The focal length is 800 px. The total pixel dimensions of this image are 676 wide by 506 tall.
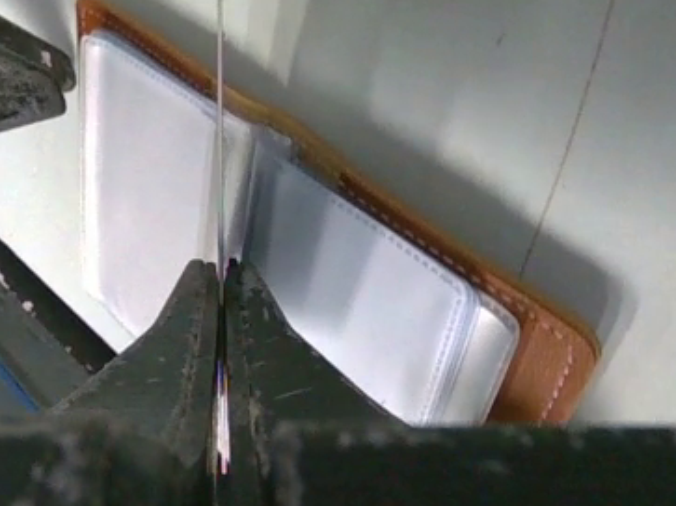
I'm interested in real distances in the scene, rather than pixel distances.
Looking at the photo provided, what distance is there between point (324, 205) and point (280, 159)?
0.015 metres

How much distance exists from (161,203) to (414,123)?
0.083 metres

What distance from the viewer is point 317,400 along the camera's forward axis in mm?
85

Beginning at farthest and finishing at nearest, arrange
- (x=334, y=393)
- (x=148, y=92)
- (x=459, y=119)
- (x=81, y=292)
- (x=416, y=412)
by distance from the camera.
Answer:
(x=81, y=292) > (x=148, y=92) > (x=416, y=412) > (x=459, y=119) > (x=334, y=393)

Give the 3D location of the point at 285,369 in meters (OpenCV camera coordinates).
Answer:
(-0.006, 0.013, 0.095)

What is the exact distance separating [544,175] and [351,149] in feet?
0.141

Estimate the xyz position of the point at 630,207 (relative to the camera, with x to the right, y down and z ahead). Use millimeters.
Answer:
(44, -7, 130)

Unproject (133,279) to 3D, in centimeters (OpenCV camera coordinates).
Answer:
(-6.1, 0.8, 23.2)

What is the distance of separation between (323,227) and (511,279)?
4.2 cm

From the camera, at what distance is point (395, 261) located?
0.518 ft

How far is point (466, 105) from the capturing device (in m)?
0.144

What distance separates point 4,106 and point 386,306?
12.2 cm

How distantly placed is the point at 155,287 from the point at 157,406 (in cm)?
14.7

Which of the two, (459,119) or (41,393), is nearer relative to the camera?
(459,119)

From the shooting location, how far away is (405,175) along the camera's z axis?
6.26 inches

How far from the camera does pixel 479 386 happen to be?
0.154m

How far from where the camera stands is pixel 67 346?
0.308 m

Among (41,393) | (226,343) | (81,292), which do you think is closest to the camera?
(226,343)

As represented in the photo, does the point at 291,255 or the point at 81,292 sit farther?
the point at 81,292

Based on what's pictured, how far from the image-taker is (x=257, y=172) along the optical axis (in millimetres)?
178

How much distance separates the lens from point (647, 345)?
5.41 inches

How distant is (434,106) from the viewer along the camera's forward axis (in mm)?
148

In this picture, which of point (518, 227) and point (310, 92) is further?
point (310, 92)
